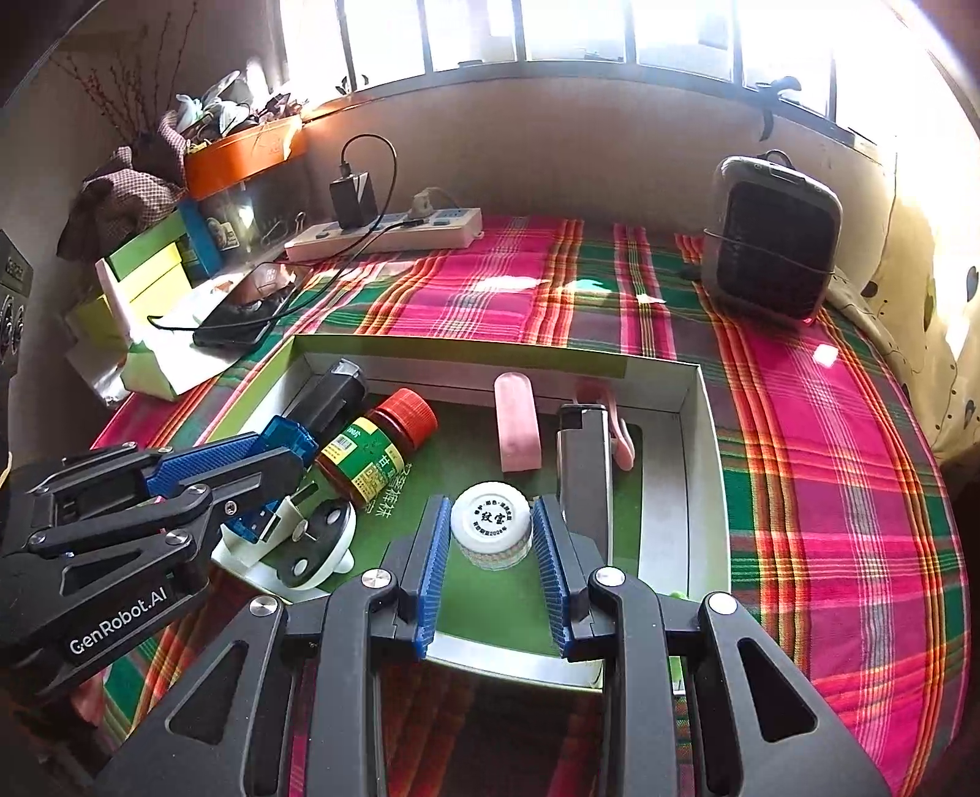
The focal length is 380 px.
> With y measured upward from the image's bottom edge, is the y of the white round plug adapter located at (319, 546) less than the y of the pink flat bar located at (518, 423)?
yes
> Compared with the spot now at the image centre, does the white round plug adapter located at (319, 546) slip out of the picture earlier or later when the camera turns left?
later
